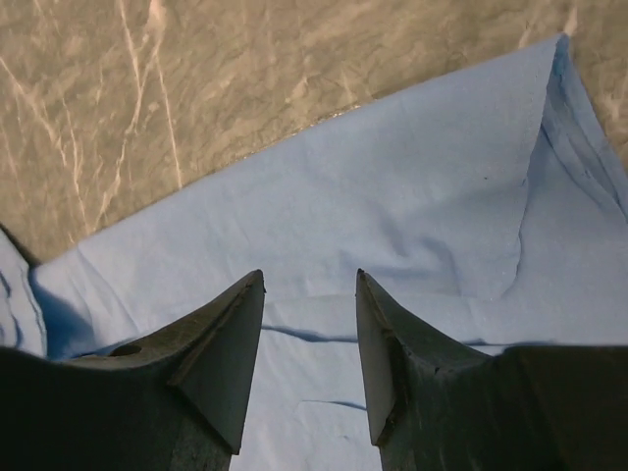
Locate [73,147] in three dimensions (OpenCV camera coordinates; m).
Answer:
(-0.189, -0.065, 0.290)

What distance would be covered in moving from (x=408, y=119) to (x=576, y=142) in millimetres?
73

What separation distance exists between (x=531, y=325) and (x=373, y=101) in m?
0.138

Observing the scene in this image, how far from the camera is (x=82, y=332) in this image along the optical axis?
328mm

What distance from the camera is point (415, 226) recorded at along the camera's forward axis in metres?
0.202

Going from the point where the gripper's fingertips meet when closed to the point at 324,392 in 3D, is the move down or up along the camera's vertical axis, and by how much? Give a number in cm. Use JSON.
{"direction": "down", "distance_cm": 8.8}

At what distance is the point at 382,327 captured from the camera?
9.1cm

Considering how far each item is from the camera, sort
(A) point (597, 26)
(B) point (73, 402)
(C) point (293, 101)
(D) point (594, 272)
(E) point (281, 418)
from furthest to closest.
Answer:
(E) point (281, 418)
(C) point (293, 101)
(D) point (594, 272)
(A) point (597, 26)
(B) point (73, 402)

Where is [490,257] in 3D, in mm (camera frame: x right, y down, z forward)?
(84, 12, 192)

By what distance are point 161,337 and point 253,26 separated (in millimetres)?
180

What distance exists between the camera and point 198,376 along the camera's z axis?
74mm

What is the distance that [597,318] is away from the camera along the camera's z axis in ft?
0.592

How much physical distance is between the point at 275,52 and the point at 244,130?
0.047m

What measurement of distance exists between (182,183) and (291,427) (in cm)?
19.0

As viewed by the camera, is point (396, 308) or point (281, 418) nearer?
point (396, 308)

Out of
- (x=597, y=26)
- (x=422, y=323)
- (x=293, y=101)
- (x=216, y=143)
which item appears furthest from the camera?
(x=216, y=143)

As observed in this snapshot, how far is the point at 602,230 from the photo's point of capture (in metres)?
0.169

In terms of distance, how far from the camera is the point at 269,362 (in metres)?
0.267

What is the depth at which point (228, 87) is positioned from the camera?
0.222m

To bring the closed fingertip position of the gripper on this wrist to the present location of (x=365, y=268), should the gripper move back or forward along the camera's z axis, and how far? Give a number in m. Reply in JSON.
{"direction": "forward", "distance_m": 0.072}

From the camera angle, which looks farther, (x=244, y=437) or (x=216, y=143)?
(x=244, y=437)

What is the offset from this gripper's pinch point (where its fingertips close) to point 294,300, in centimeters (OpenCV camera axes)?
(-1.2, 2.4, 9.8)

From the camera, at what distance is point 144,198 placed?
0.901 ft

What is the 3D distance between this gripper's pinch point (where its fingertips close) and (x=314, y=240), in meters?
0.081

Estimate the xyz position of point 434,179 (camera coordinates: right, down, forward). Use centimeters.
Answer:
(5.6, -2.7, 19.2)

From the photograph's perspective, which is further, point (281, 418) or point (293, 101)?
point (281, 418)

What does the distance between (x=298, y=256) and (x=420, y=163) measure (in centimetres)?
9.1
